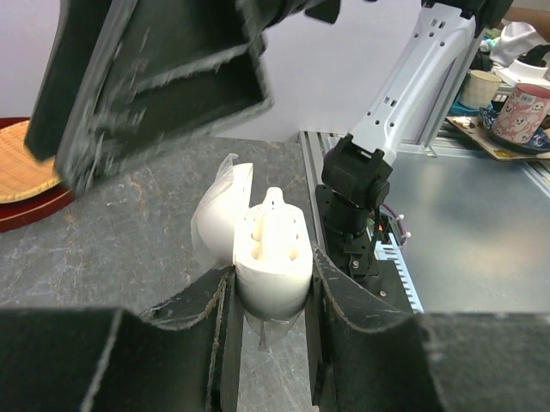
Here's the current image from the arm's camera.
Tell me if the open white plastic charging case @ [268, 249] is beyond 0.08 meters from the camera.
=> Yes
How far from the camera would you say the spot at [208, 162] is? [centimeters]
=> 63.8
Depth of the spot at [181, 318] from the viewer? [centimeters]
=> 7.1
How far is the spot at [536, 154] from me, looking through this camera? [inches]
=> 30.3
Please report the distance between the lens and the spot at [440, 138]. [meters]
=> 0.825
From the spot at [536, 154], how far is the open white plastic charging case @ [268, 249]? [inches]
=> 35.6
